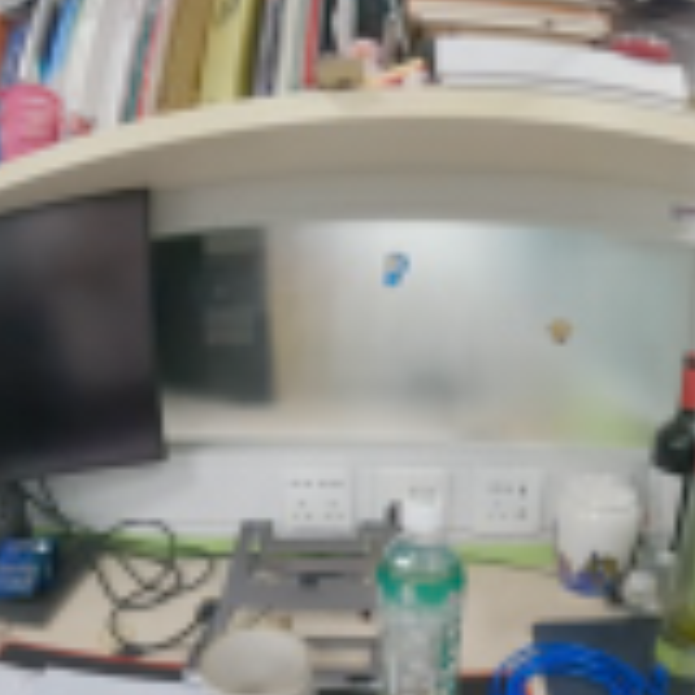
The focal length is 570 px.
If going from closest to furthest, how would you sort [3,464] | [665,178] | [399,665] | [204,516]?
[399,665] → [665,178] → [3,464] → [204,516]

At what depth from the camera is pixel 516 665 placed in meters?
0.448

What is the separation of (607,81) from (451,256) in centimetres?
31.5

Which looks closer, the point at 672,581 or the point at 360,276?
the point at 672,581

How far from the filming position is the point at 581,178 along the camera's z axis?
577 mm

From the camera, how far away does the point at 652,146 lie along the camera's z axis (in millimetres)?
377

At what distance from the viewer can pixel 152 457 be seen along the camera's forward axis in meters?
0.640

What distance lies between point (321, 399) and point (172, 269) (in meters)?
0.245

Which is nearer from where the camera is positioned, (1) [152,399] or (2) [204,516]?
(1) [152,399]

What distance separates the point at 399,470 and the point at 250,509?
19.7 cm

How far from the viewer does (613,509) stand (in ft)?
1.709

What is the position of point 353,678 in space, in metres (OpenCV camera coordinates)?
(0.002, 0.290, 0.442)

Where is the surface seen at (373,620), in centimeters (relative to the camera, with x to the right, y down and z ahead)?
(2.4, 27.9, 53.9)

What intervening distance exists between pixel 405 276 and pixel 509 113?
302mm

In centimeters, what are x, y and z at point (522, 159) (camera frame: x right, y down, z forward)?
(15.9, -18.9, 50.9)

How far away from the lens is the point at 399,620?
1.105 feet

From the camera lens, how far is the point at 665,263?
60.3 cm

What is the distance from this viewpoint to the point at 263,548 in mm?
601

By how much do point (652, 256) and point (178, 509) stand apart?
26.40 inches

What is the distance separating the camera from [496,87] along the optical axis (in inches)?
14.37

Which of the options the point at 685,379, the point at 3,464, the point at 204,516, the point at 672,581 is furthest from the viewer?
the point at 204,516

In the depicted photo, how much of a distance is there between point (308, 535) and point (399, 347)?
0.824ft

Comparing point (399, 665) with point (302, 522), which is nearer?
point (399, 665)
